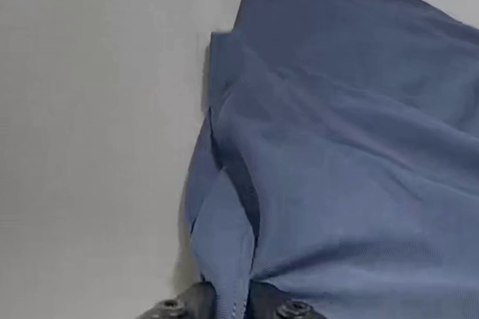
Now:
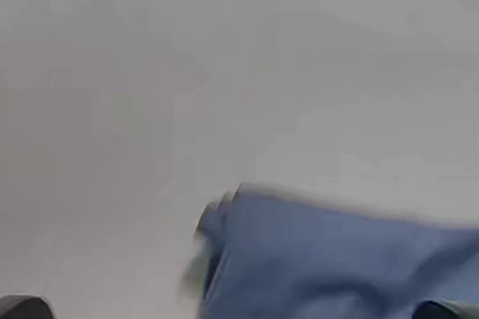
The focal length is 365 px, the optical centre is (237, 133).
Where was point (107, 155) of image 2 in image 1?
[73, 74]
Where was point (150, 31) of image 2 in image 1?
out of view
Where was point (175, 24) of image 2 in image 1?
out of view
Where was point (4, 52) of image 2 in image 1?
out of view
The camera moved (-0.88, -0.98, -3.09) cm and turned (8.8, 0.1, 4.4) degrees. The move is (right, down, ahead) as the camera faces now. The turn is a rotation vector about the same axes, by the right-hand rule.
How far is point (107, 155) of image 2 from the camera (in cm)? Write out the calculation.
Match in image 1: (73, 74)
Lens distortion: too large to triangulate
Depth ≈ 21.0 cm
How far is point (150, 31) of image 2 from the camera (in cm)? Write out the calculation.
Match in image 1: out of view, so can't triangulate
Depth ≈ 30.7 cm
